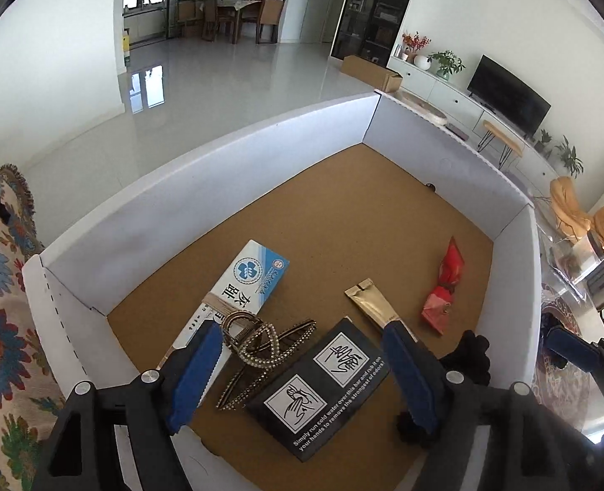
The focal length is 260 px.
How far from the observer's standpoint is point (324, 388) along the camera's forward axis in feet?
0.47

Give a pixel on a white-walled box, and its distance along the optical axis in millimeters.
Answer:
(181, 218), 192 millimeters

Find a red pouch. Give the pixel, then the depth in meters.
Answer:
(443,293), 0.226 meters

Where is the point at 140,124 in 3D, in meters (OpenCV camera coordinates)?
(-1.025, -0.788, 1.284)

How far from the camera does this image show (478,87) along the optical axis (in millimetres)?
1816

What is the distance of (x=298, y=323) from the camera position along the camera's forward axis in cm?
19.5

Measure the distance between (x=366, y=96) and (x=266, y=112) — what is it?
4.780ft

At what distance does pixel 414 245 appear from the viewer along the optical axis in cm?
28.0

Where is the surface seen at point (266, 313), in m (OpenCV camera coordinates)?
(-0.029, 0.054, 0.202)

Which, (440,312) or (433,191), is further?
(433,191)

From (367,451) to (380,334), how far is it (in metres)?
0.10

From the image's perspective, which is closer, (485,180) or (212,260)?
(212,260)

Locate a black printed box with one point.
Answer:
[327, 389]

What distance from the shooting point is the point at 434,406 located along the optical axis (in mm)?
58

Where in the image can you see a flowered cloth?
[1, 322]

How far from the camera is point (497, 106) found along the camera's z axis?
1778 mm

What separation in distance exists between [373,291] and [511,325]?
0.14 m

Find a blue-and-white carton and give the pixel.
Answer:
[252,276]

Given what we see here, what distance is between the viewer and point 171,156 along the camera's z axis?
3.790ft

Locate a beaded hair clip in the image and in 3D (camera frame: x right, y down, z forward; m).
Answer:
(260, 352), at (-0.028, 0.073, 0.166)

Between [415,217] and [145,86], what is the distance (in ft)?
8.06

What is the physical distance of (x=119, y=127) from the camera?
1.24 m

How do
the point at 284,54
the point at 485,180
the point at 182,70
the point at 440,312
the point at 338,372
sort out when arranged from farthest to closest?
the point at 284,54
the point at 182,70
the point at 485,180
the point at 440,312
the point at 338,372
